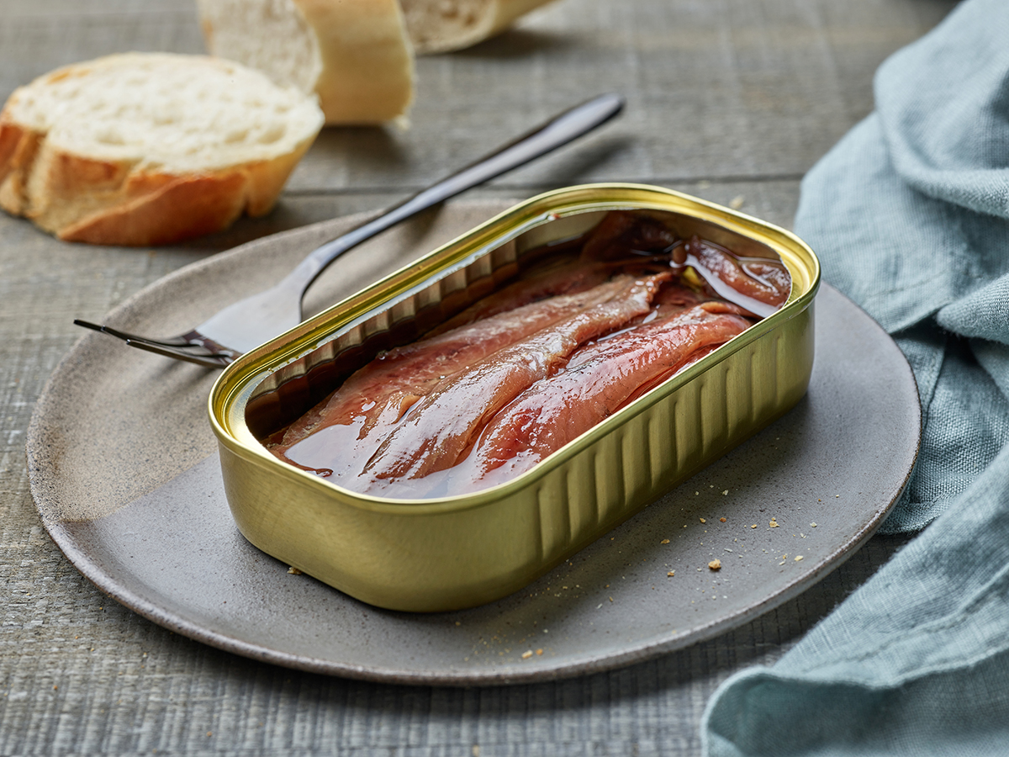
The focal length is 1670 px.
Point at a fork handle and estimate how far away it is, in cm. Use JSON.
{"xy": [466, 178], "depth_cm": 35.8}
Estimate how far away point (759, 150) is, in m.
0.392
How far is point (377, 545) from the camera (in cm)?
24.1
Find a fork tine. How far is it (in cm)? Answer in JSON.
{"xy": [134, 336], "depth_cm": 29.8}
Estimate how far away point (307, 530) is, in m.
0.248
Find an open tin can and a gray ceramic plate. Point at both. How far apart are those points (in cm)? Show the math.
Open tin can: pixel (536, 496), depth ~ 24.4 cm
Gray ceramic plate: pixel (536, 632), depth ~ 24.7 cm
Difference across the image ~ 2.0 cm
Depth difference = 24.7 - 24.4 = 0.3 cm
Distance = sqrt(difference across the image**2 + depth difference**2) = sqrt(2.0**2 + 0.3**2) = 2.0 cm
